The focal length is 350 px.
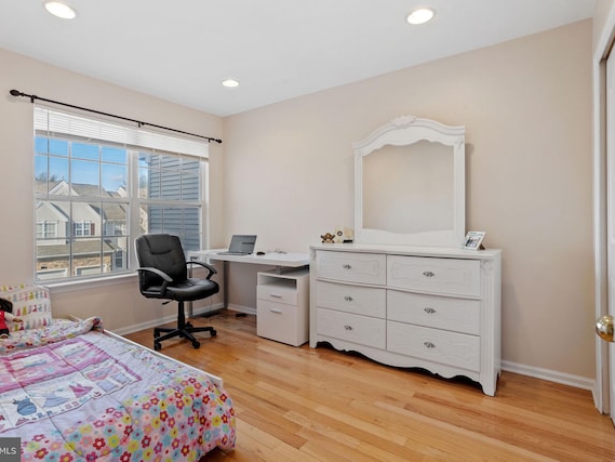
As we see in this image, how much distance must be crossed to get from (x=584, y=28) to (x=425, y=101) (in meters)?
1.06

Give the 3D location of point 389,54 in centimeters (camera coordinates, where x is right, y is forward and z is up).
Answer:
(66, 286, 142)

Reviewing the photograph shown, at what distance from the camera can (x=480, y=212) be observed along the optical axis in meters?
2.81

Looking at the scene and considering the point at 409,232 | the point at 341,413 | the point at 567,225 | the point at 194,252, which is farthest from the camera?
the point at 194,252

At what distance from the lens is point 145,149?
3605mm

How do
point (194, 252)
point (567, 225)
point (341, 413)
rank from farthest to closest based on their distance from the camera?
point (194, 252) → point (567, 225) → point (341, 413)

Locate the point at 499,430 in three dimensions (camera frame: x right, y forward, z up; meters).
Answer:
(1.05, 1.98, -1.09)

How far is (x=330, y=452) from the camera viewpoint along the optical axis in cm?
176

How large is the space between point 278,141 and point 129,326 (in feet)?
8.20

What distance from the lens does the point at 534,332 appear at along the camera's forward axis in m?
2.63

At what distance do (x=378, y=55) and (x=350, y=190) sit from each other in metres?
1.18

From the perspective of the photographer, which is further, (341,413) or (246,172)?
(246,172)

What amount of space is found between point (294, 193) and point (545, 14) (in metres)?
2.45

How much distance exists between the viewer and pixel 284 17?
2321 millimetres

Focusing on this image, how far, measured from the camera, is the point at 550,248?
2558 mm

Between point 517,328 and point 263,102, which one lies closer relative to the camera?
point 517,328

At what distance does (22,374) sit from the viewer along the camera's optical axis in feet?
5.83

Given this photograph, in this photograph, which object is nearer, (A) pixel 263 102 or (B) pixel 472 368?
(B) pixel 472 368

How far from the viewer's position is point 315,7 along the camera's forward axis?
87.4 inches

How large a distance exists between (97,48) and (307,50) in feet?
5.30

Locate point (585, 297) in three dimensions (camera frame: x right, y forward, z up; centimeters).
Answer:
(187, 246, -44)

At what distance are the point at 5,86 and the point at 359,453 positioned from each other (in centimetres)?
355

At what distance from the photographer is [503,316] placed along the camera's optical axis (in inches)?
108
